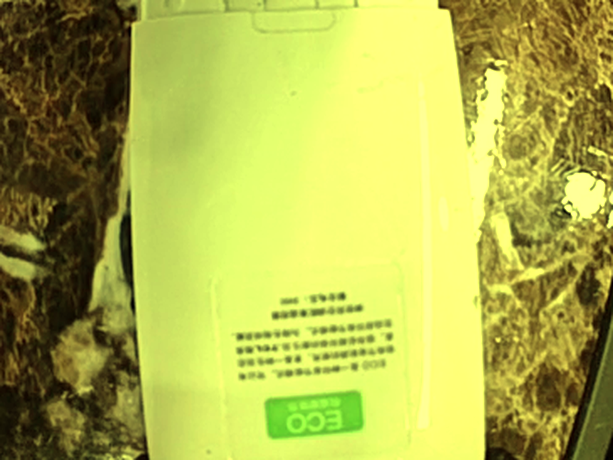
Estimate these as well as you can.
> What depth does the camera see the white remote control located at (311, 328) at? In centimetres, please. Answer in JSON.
{"answer_cm": 8.6}
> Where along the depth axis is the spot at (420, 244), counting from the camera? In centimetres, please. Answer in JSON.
{"answer_cm": 8.8}
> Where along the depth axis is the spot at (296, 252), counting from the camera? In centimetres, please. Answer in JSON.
{"answer_cm": 8.7}
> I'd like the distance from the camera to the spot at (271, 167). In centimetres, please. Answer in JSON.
{"answer_cm": 8.7}
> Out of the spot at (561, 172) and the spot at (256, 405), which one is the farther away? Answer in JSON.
{"answer": "spot at (561, 172)"}
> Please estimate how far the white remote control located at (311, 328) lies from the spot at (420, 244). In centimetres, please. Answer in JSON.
{"answer_cm": 2.1}
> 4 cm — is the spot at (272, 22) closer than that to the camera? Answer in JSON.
{"answer": false}
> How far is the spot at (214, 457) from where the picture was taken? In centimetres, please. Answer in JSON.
{"answer_cm": 8.4}
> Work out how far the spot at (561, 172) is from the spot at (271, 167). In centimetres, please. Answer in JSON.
{"answer_cm": 6.0}
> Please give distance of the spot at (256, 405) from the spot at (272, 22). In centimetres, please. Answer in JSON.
{"answer_cm": 6.1}
